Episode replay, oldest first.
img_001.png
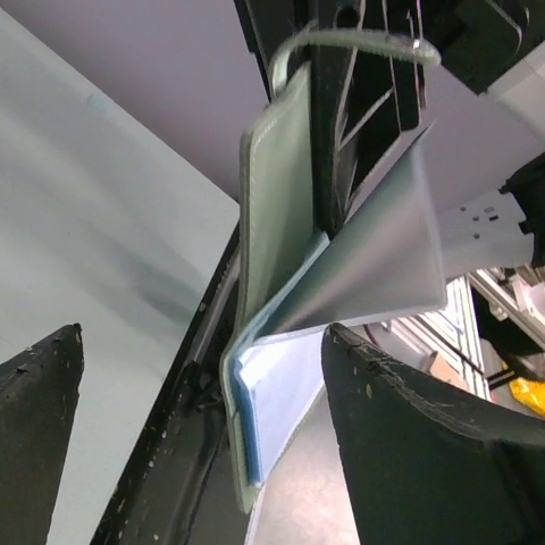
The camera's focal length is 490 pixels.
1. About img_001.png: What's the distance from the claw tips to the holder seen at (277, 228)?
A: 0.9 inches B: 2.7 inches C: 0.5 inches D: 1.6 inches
D
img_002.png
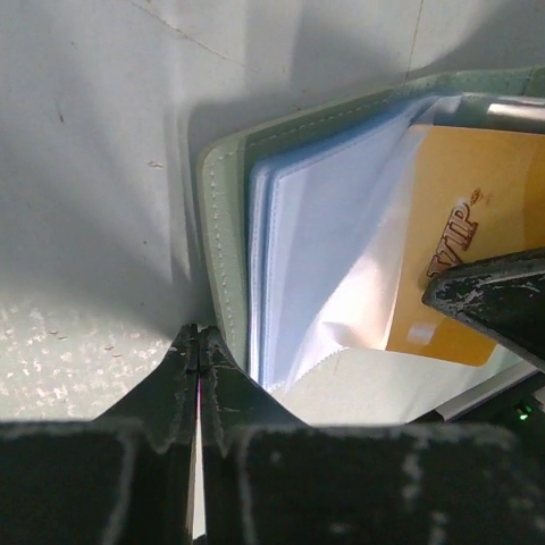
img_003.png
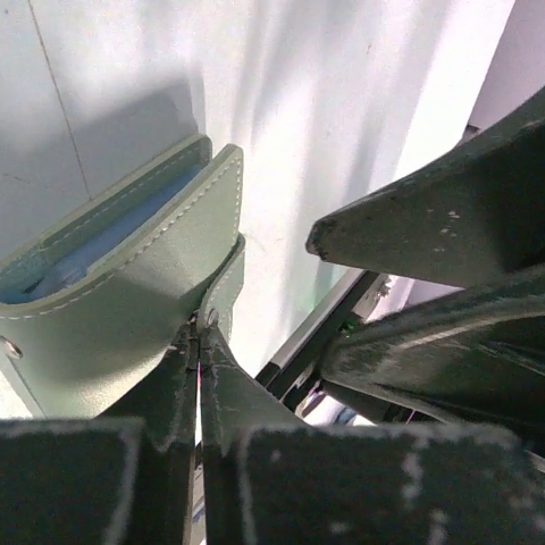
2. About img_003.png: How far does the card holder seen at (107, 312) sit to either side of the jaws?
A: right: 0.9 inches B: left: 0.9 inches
B
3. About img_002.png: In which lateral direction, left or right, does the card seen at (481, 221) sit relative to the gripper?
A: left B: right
B
